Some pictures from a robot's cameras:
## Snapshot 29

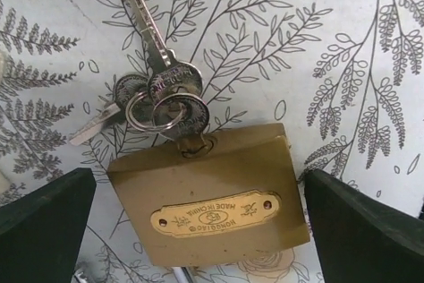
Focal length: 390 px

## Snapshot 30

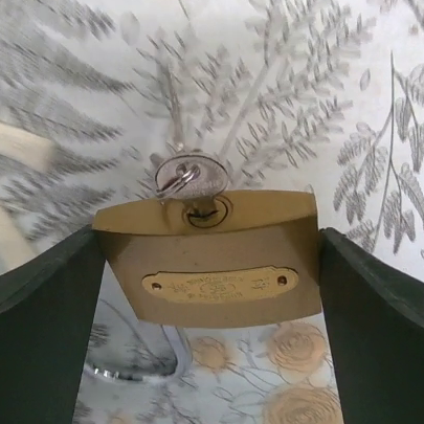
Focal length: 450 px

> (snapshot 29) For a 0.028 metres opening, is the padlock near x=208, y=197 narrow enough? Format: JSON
{"estimate": false}
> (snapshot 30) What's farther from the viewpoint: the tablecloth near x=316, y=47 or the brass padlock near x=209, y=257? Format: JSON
{"estimate": "tablecloth"}
